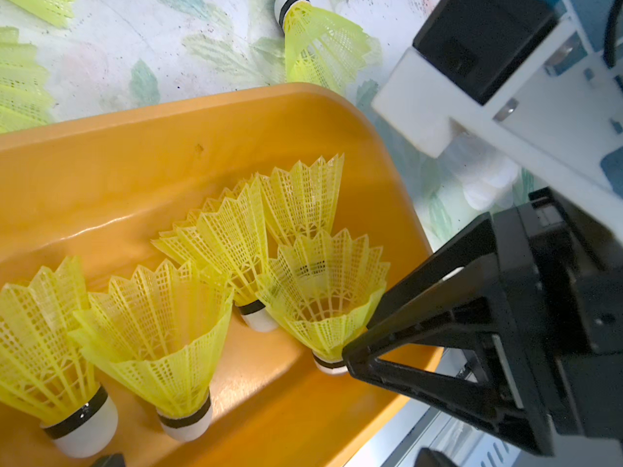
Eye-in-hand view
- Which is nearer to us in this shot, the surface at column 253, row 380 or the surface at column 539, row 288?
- The surface at column 539, row 288
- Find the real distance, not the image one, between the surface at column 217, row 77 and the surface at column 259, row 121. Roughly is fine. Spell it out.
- Eight centimetres
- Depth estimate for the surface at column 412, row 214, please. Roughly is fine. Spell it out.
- Twenty centimetres
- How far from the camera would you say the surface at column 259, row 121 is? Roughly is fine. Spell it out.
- Eighteen centimetres
